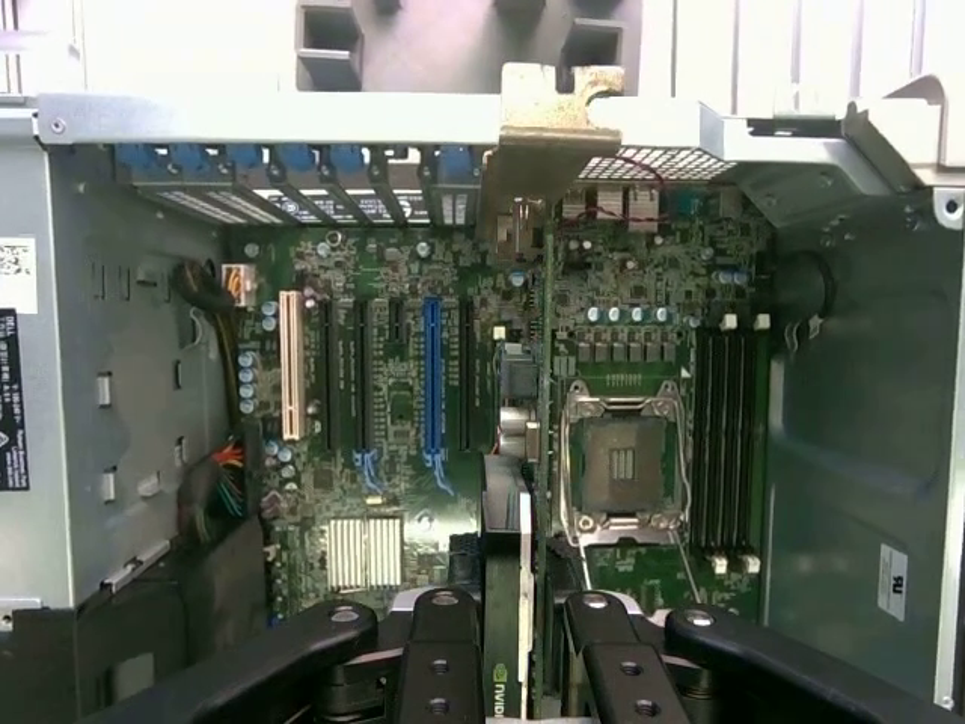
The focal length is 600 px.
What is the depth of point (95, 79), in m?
0.357
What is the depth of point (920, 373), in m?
0.237
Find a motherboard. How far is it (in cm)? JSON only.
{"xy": [394, 362], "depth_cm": 35.4}
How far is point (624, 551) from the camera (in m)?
0.368
